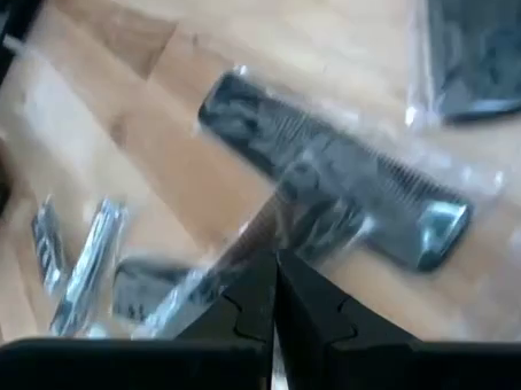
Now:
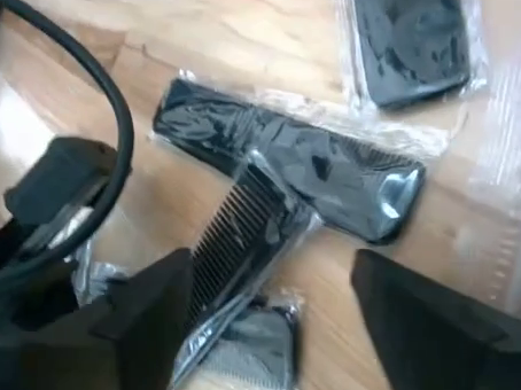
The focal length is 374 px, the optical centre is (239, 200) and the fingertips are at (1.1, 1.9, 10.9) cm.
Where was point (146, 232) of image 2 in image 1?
[182, 220]
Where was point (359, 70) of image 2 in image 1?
[427, 80]
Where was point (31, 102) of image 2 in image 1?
[72, 83]
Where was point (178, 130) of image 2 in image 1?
[224, 126]
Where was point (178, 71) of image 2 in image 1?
[231, 66]
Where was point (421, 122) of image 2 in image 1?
[488, 137]
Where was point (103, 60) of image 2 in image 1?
[150, 48]
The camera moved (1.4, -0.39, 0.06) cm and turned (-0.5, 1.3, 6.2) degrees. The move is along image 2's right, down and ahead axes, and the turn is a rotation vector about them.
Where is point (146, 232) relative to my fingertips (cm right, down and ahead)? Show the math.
Match in image 1: (182, 220)
Lens distortion: small
Corrected for the turn = (182, 220) rotated by (0.5, -1.3, -6.2) degrees = (176, 223)
Disparity in x = 176 - 146 = 30 px
Pixels from centre = 176 - 239 = -63 px
Depth = (focal length * move right - pixels from centre * move ahead) / disparity = (374 * 1.4 - (-63) * 0.06) / 30 = (523.6 - (-3.78)) / 30 = 527.38 / 30 = 17.6 cm
Right of the camera = (x - centre x) * depth / focal length = (146 - 239) * 17.6 / 374 = -4.4 cm
Down from the camera = (y - centre y) * depth / focal length = (232 - 200) * 17.6 / 374 = 1.5 cm
From the fingertips = (right, down, depth) - fingertips = (-4.4, 1.5, 17.6) - (1.1, 1.9, 10.9) = (-5.5, -0.4, 6.7) cm
Between the fingers? no
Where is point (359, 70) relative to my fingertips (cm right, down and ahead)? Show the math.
Match in image 1: (427, 80)
Lens distortion: small
Corrected for the turn = (427, 80) rotated by (0.5, -1.3, -6.2) degrees = (403, 59)
Disparity in x = 403 - 359 = 44 px
Pixels from centre = 403 - 239 = 164 px
Depth = (focal length * move right - pixels from centre * move ahead) / disparity = (374 * 1.4 - 164 * 0.06) / 44 = (523.6 - 9.84) / 44 = 513.76 / 44 = 11.7 cm
Right of the camera = (x - centre x) * depth / focal length = (359 - 239) * 11.7 / 374 = 3.8 cm
Down from the camera = (y - centre y) * depth / focal length = (70 - 200) * 11.7 / 374 = -4.1 cm
From the fingertips = (right, down, depth) - fingertips = (3.8, -4.1, 11.7) - (1.1, 1.9, 10.9) = (2.7, -6.0, 0.8) cm
Between the fingers? no
